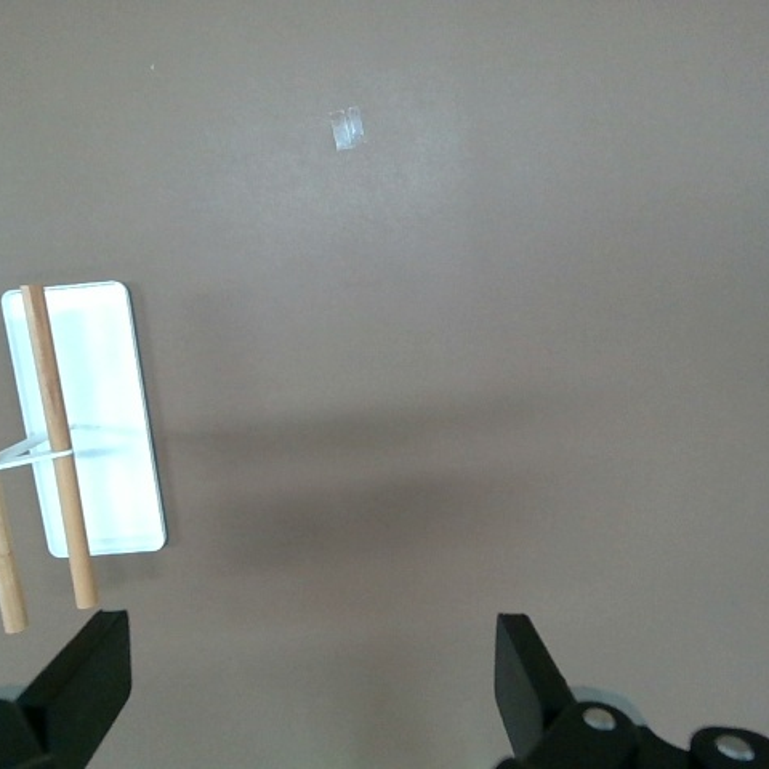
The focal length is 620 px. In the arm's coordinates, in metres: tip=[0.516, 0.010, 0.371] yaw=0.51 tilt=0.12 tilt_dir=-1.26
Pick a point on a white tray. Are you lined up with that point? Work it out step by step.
White tray: pixel (87, 417)
Spot straight below the gripper: (353, 372)
Gap right in the image ≈ -0.230 m
Gap up in the image ≈ -0.035 m
Image right, in the arm's axes = (cos(yaw), sin(yaw)) = (cos(0.51), sin(0.51)) = (0.873, 0.488)
Image up, in the arm's axes = (-sin(yaw), cos(yaw)) = (-0.488, 0.873)
Move = gap right × image right + gap up × image up = -0.230 × (0.873, 0.488) + (-0.035) × (-0.488, 0.873) = (-0.184, -0.143) m
Target = tip + move = (0.516, 0.010) + (-0.184, -0.143) = (0.332, -0.133) m
Length of the move = √((-0.184)² + (-0.143)²) = 0.233 m
Lined up (within 0.02 m)? 0.233 ≥ 0.02, so no
